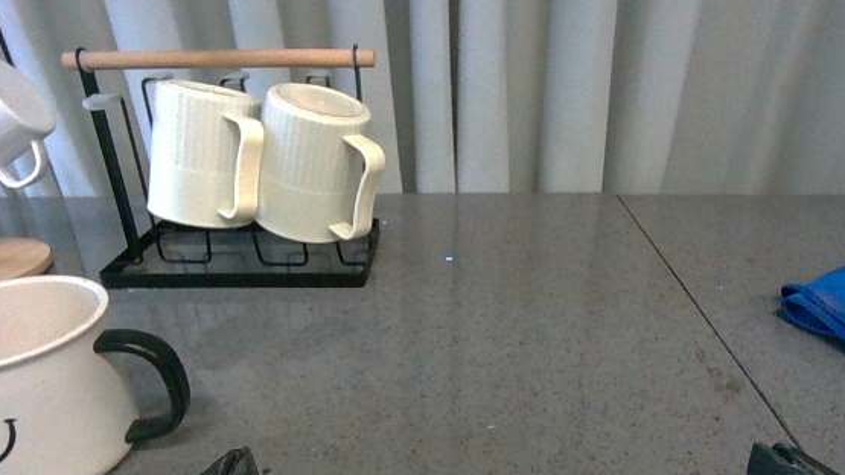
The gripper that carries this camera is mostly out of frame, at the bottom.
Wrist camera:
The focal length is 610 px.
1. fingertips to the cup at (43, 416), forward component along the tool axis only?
Roughly 14.2 cm.
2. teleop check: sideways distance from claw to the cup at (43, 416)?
That's 18.9 cm to the left.
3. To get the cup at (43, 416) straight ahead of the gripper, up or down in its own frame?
The gripper should go down.
